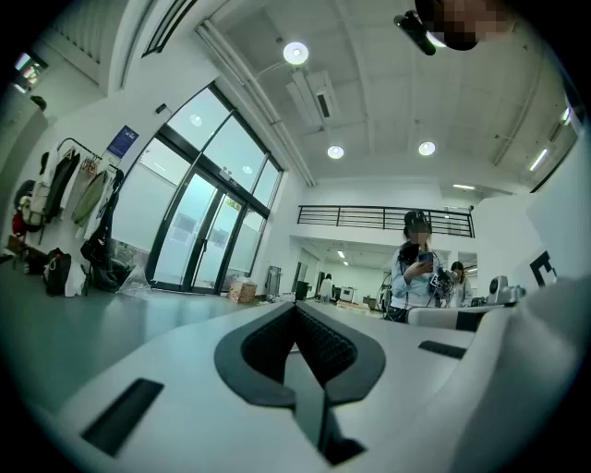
Identify the one closer to the camera: pixel column 189, row 142 or pixel column 207, row 151. Tell me briefly.
Pixel column 189, row 142, it seems.

Which of these two is further from the camera: pixel column 367, row 292, pixel column 391, row 122? Tell me briefly.
Pixel column 367, row 292 is farther.

Check whether pixel column 190, row 232 lies at a greater depth than pixel column 260, row 249. (yes/no)
no

